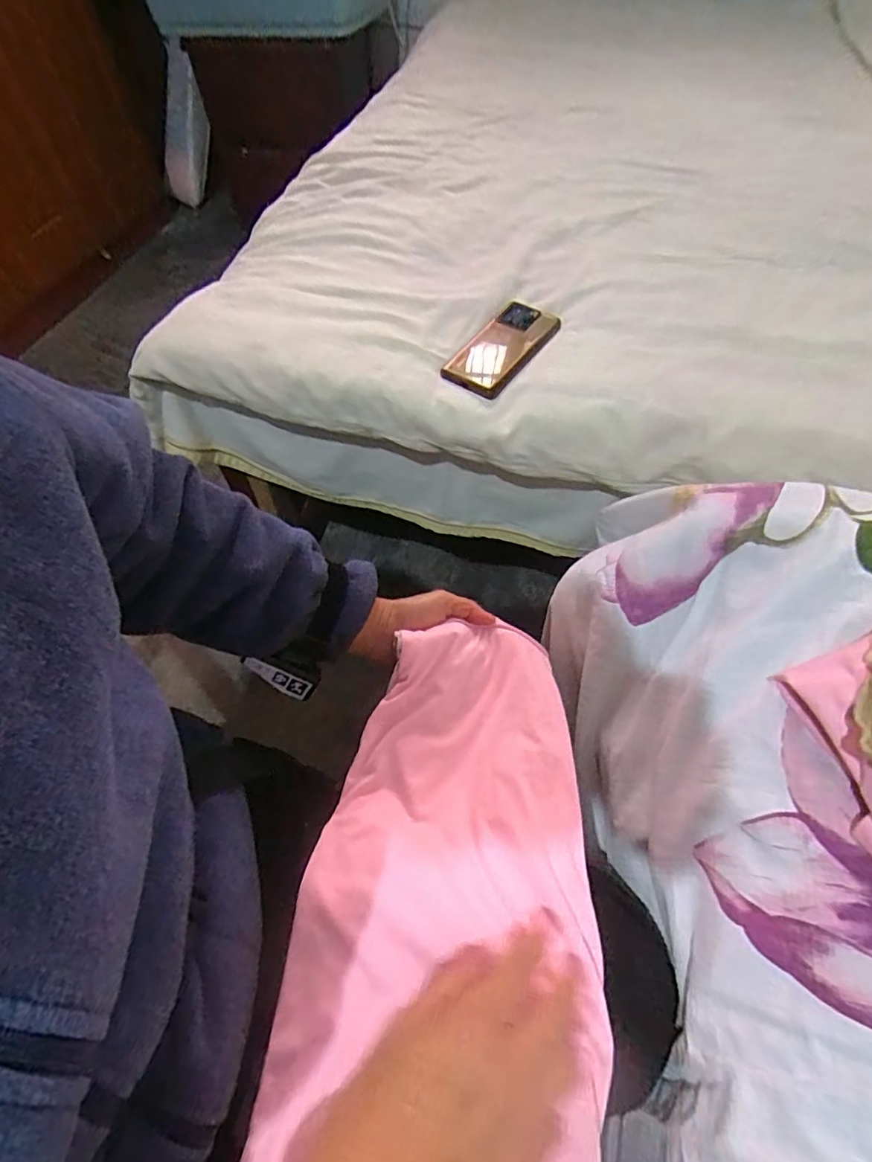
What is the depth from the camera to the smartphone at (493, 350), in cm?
65.1
